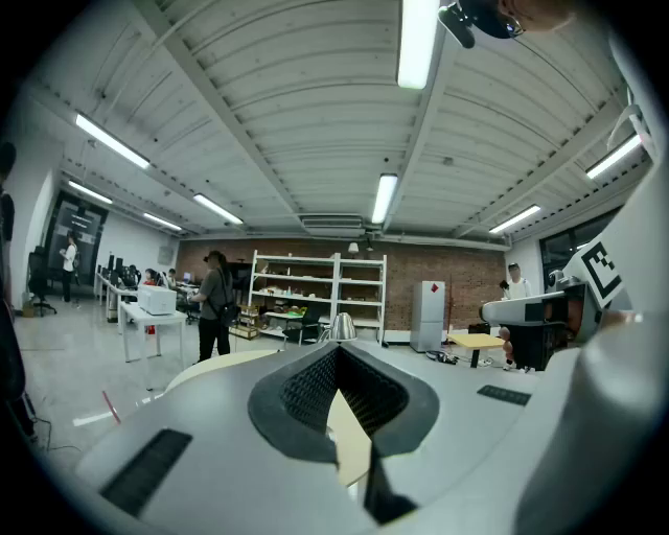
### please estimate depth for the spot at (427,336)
Around 2.796 metres.

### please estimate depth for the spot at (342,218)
Around 3.127 metres.

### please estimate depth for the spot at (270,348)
Around 2.594 metres.

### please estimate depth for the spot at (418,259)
Around 3.618 metres.

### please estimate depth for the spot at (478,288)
Around 3.279 metres.

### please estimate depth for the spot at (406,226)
Around 3.608 metres.

